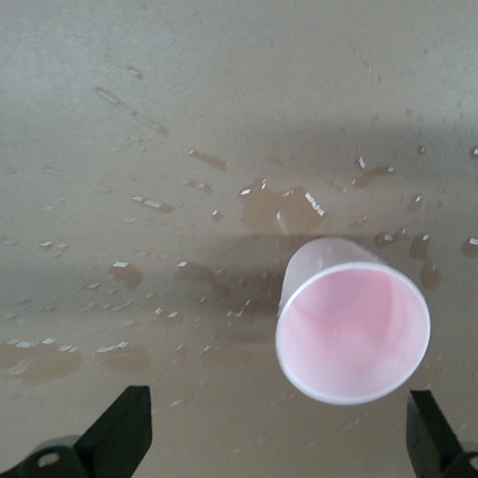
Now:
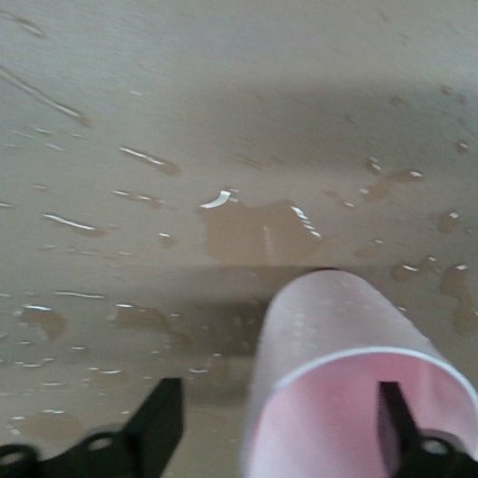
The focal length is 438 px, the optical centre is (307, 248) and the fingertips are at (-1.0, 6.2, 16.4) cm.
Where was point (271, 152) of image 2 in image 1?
[290, 154]
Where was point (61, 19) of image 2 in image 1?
[155, 67]
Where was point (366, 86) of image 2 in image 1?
[354, 109]
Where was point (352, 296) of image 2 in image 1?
[346, 247]
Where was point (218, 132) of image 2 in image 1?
[254, 140]
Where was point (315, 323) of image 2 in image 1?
[319, 258]
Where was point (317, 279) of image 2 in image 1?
[322, 241]
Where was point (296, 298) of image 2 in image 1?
[308, 253]
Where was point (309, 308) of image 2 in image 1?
[315, 253]
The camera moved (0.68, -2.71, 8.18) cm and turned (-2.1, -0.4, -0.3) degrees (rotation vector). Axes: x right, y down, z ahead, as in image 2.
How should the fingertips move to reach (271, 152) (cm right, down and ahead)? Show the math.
Match in image 1: (290, 154)
Lens distortion: small
With the camera's turn undone = (290, 154) rotated by (2.1, 0.4, 0.3) degrees = (293, 137)
Disparity in x = 293 − 271 = 22 px
Pixels from centre = 293 − 307 = -14 px
Depth = (focal length × move right − pixels from centre × move ahead) ÷ disparity = (438 × 0.68 − (-14) × 8.18) ÷ 22 = (297.84 − (-114.52)) ÷ 22 = 412.36 ÷ 22 = 18.7 cm
Right of the camera = (x − centre x) × depth ÷ focal length = (271 − 307) × 18.7 ÷ 438 = -1.5 cm
Down from the camera = (y − centre y) × depth ÷ focal length = (152 − 248) × 18.7 ÷ 438 = -4.1 cm
From the fingertips = (right, down, depth) − fingertips = (-1.5, -4.1, 18.7) − (-1.0, 6.2, 16.4) = (-0.5, -10.3, 2.3) cm
Would the fingertips close on that exact spot? no
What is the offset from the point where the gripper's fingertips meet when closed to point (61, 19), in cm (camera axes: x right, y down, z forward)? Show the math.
Match in image 1: (155, 67)
Lens distortion: small
With the camera's turn undone = (155, 67) rotated by (2.1, 0.4, 0.3) degrees = (157, 48)
Disparity in x = 157 − 61 = 96 px
Pixels from centre = 157 − 307 = -150 px
Depth = (focal length × move right − pixels from centre × move ahead) ÷ disparity = (438 × 0.68 − (-150) × 8.18) ÷ 96 = (297.84 − (-1227)) ÷ 96 = 1524.84 ÷ 96 = 15.9 cm
Right of the camera ≈ -9.1 cm
Down from the camera ≈ -8.4 cm
From the fingertips = (right, down, depth) − fingertips = (-9.1, -8.4, 15.9) − (-1.0, 6.2, 16.4) = (-8.1, -14.6, -0.5) cm
Would the fingertips close on that exact spot? no
